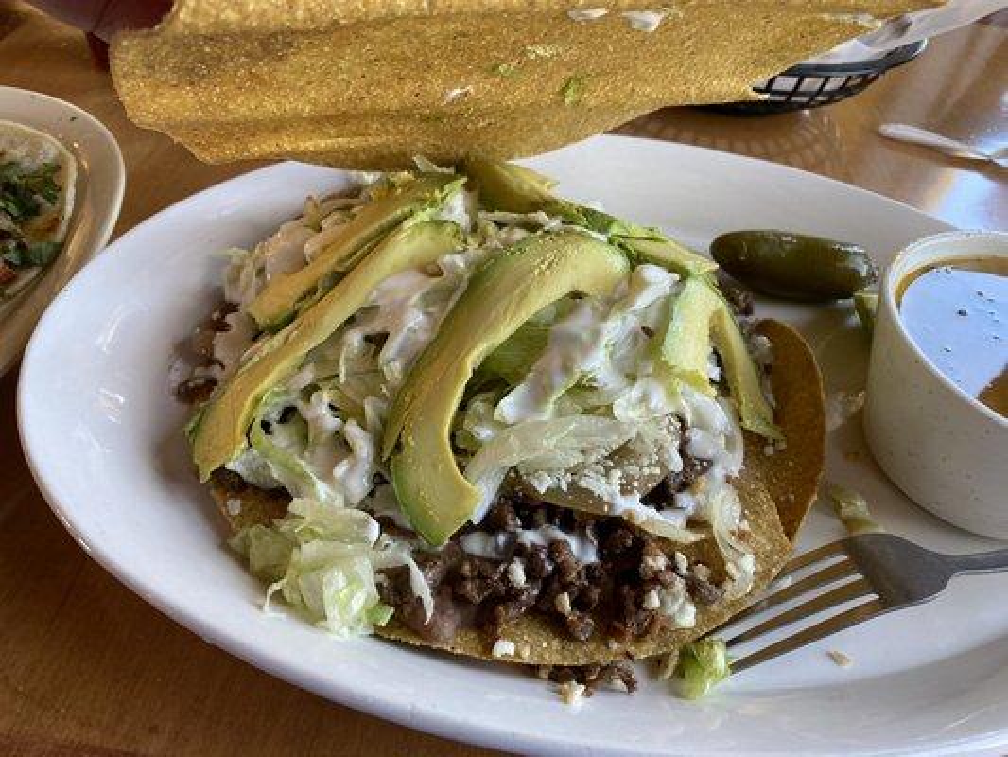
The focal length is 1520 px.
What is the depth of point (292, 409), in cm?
36.0
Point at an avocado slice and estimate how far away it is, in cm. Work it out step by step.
Location: (466, 352)
Edges: (398, 496), (564, 231)
Size in the image = sqrt((564 - 398)**2 + (496 - 231)**2) = 313 px
Physical size ~ 7.1 cm
Distance from the camera = focal length * physical size / size in the image = 1520 * 7.1 / 313 = 34.5 cm
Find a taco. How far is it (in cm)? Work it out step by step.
Location: (498, 421)
Edges: (197, 347), (810, 489)
Size in the image = sqrt((810 - 197)**2 + (489 - 347)**2) = 629 px
Physical size ~ 14.5 cm
Distance from the camera = focal length * physical size / size in the image = 1520 * 14.5 / 629 = 35.0 cm
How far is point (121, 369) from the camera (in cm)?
37.2
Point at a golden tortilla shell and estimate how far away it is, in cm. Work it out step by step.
Location: (761, 502)
Edges: (233, 525), (817, 474)
Size in the image = sqrt((817 - 233)**2 + (525 - 474)**2) = 586 px
Physical size ~ 14.3 cm
Distance from the camera = focal length * physical size / size in the image = 1520 * 14.3 / 586 = 37.1 cm
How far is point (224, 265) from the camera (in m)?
0.410
